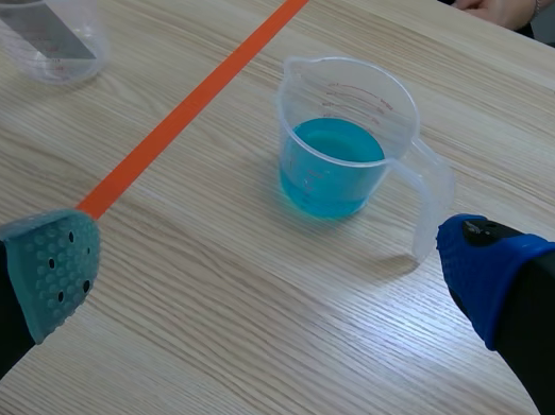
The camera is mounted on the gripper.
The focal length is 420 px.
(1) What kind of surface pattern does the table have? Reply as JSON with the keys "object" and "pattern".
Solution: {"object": "table", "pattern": "wood grain"}
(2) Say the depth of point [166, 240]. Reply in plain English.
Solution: 0.305 m, roughly.
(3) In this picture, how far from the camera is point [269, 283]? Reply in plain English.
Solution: Its depth is about 0.292 m.
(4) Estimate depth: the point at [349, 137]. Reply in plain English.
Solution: Close to 0.330 m.
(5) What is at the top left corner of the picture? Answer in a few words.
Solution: A clear plastic container
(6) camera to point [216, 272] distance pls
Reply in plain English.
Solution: 0.294 m or so.
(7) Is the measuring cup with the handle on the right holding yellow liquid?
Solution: No, the liquid is blue.
